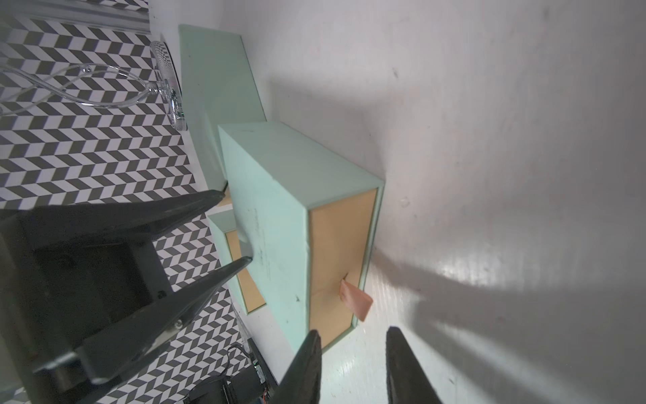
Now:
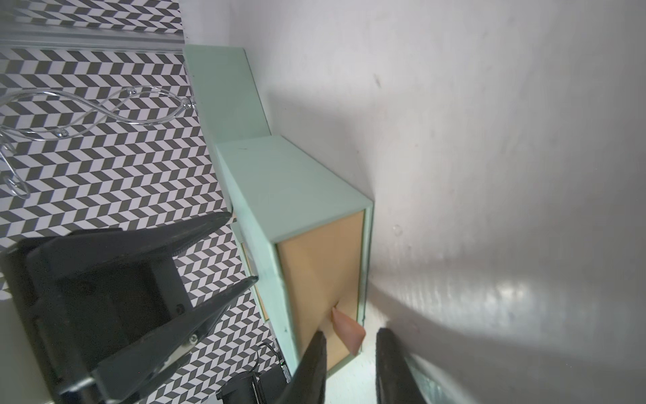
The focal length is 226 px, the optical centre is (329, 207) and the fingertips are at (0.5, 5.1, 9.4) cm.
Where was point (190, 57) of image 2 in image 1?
[183, 37]
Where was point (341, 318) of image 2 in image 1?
[349, 289]
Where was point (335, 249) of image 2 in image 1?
[348, 220]
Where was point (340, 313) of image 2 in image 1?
[348, 285]
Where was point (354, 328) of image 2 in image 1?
[361, 297]
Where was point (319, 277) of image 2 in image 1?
[335, 248]
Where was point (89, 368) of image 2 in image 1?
[72, 344]
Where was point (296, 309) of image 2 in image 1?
[313, 275]
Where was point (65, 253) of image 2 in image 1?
[45, 222]
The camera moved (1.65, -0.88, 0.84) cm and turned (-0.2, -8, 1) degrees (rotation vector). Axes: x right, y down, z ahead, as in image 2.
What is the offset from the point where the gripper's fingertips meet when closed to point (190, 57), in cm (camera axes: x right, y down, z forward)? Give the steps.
In image 1: (183, 37)
Lens distortion: small
Corrected for the turn = (183, 37) rotated by (0.2, 8, -1) degrees = (221, 51)
Parallax in x = 221 - 190 = 31 px
Pixels from centre = 221 - 329 = -108 px
Depth = (focal length · move right - pixels from centre · move ahead) / parallax = (226 · 1.65 - (-108) · 0.84) / 31 = (372.9 - (-90.72)) / 31 = 463.62 / 31 = 15.0 cm
Right of the camera ≈ -9.3 cm
Down from the camera ≈ -9.3 cm
From the fingertips = (right, down, depth) - fingertips = (-9.3, -9.3, 15.0) - (0.5, 5.1, 9.4) = (-9.8, -14.4, 5.6) cm
Between the fingers? no
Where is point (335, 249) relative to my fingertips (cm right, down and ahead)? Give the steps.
In image 1: (348, 220)
Lens distortion: small
Corrected for the turn = (348, 220) rotated by (0.2, 8, -1) degrees = (381, 219)
Parallax in x = 381 - 335 = 46 px
Pixels from centre = 381 - 329 = 52 px
Depth = (focal length · move right - pixels from centre · move ahead) / parallax = (226 · 1.65 - 52 · 0.84) / 46 = (372.9 - 43.68) / 46 = 329.22 / 46 = 7.2 cm
Right of the camera = (x - centre x) · depth / focal length = (335 - 329) · 7.2 / 226 = 0.2 cm
Down from the camera = (y - centre y) · depth / focal length = (249 - 207) · 7.2 / 226 = 1.3 cm
From the fingertips = (right, down, depth) - fingertips = (0.2, 1.3, 7.2) - (0.5, 5.1, 9.4) = (-0.3, -3.8, -2.2) cm
Between the fingers? no
